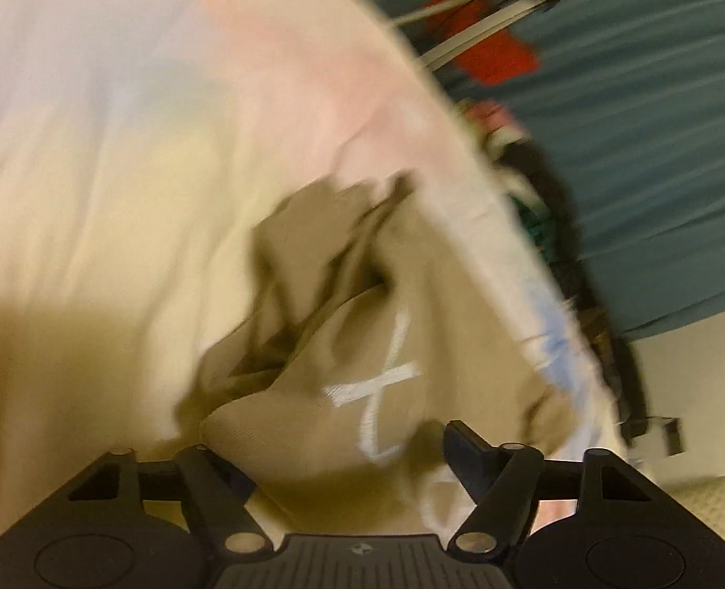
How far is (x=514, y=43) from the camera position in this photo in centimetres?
88.9

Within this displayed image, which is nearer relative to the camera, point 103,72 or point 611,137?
point 103,72

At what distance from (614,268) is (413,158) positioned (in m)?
1.693

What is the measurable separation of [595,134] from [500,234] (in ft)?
3.978

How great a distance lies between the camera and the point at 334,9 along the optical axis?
332 millimetres

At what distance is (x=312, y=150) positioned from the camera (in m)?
0.225

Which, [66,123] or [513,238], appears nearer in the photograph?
[66,123]

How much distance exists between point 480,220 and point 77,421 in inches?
17.20

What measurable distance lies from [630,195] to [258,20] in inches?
65.90

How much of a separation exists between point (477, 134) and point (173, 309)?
1255 millimetres

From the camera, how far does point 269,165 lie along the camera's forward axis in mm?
190

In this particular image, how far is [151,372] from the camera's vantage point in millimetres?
117

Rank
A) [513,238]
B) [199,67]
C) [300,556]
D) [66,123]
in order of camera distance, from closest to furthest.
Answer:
[300,556], [66,123], [199,67], [513,238]

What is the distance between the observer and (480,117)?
1172 millimetres

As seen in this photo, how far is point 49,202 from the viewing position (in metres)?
0.097

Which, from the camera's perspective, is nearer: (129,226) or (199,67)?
(129,226)

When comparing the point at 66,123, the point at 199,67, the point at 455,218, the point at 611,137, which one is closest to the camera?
the point at 66,123

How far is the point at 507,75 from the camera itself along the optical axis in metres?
0.953

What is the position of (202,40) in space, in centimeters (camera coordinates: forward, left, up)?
(17.6, 9.0, 14.6)

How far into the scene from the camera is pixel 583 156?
133.7 centimetres

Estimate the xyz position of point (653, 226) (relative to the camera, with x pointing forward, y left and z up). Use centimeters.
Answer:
(139.6, -130.0, 33.7)

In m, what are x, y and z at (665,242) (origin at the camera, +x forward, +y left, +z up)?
(1.418, -1.397, 0.277)

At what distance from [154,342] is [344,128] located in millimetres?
206
